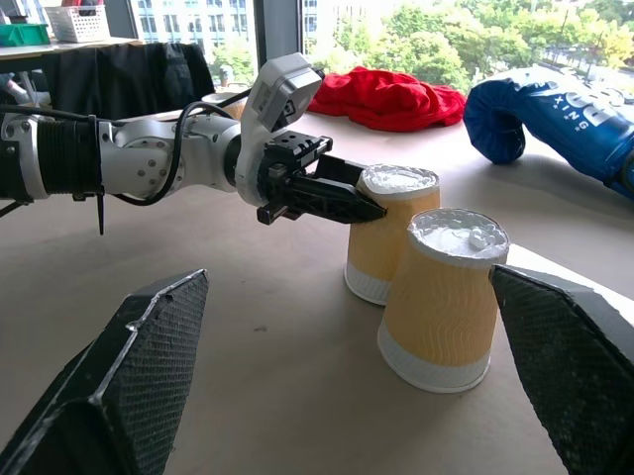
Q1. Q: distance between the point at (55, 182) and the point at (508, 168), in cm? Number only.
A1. 48.1

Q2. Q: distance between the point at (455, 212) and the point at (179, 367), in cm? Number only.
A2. 17.6

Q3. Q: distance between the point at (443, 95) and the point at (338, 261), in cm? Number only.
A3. 45.6

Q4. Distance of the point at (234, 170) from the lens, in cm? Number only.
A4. 30.2

